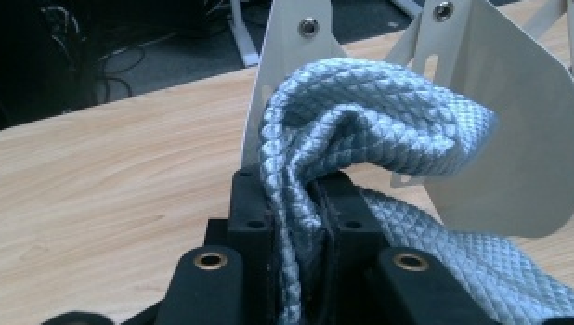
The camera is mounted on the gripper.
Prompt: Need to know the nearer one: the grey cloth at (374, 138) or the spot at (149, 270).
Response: grey cloth at (374, 138)

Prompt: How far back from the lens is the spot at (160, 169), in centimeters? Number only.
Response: 34.5

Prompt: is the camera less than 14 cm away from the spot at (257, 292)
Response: yes

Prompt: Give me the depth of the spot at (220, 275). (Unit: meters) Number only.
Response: 0.066

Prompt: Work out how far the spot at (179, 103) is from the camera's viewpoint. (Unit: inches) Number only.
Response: 16.2

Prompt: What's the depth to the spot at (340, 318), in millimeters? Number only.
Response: 81

